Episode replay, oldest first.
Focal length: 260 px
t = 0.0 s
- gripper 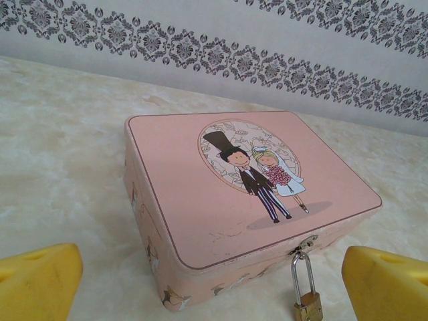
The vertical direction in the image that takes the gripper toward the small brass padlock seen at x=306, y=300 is down.
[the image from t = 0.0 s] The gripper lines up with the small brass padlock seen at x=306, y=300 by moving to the right.
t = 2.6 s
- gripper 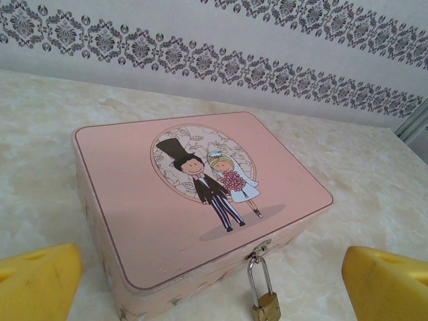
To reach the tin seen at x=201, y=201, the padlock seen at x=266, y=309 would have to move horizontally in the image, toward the left.
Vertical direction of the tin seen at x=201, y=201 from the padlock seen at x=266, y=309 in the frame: up
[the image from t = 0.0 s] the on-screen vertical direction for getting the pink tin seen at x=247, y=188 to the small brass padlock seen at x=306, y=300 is down
